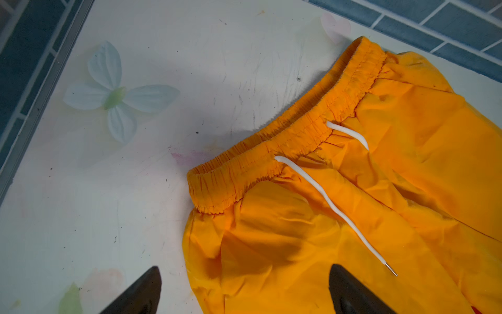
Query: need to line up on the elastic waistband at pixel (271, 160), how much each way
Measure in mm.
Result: 33 millimeters to the right; 7 millimeters up
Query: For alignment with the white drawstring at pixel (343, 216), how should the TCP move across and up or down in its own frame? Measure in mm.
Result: 117 millimeters to the right; 49 millimeters down
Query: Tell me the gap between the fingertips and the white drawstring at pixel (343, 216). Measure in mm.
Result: 160 millimeters
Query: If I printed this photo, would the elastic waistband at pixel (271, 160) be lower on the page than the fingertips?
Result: no
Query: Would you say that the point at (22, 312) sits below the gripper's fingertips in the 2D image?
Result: yes
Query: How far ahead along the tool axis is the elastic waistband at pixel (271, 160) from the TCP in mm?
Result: 122 millimeters
